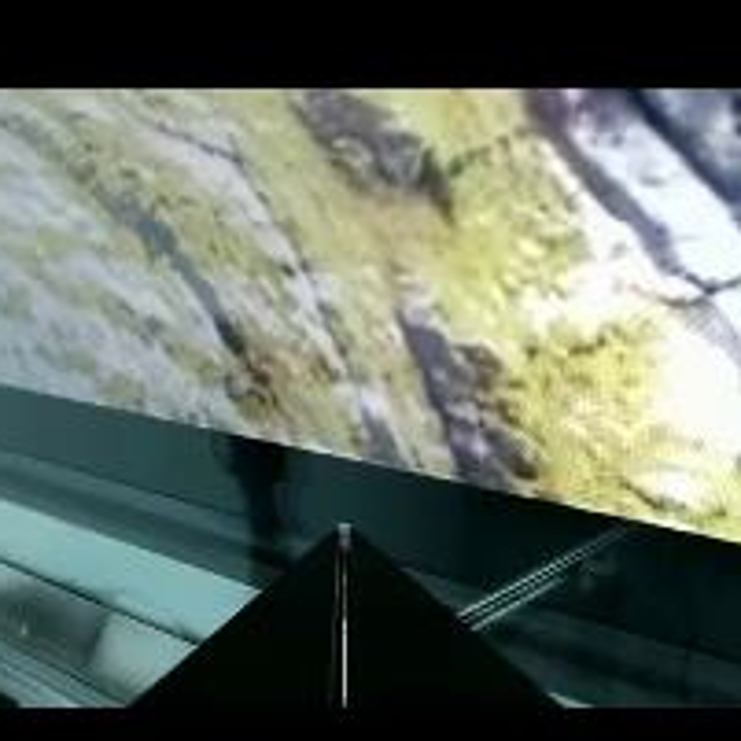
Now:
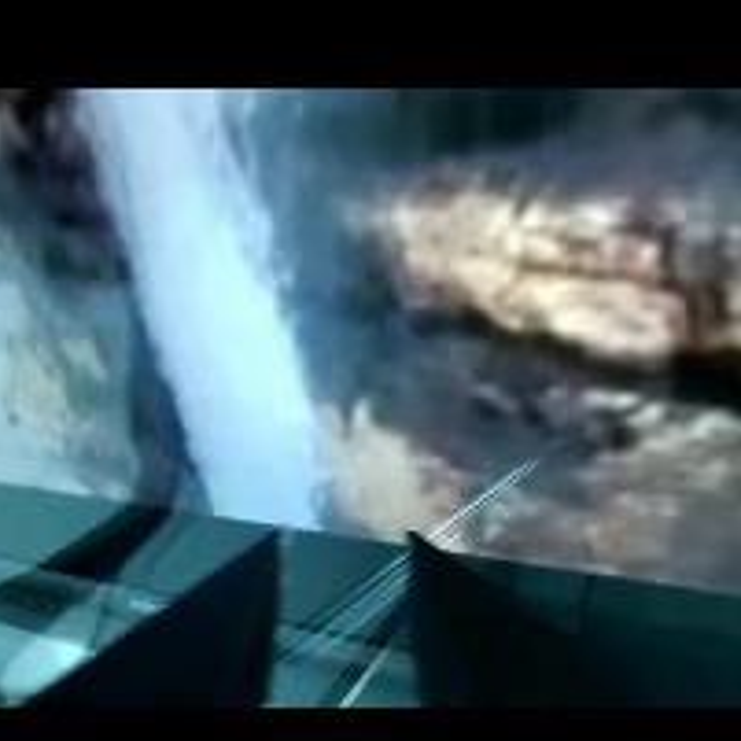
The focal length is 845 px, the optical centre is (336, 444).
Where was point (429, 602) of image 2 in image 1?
on the gripper
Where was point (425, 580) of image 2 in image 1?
on the gripper
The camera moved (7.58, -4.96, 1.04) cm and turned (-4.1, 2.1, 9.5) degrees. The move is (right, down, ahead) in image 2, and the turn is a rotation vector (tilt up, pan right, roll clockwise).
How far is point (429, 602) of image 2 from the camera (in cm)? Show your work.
Same point in image 1: it moves with the camera, so can't triangulate
Depth ≈ 14.7 cm
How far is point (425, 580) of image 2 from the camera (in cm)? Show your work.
Same point in image 1: it moves with the camera, so can't triangulate
Depth ≈ 14.8 cm
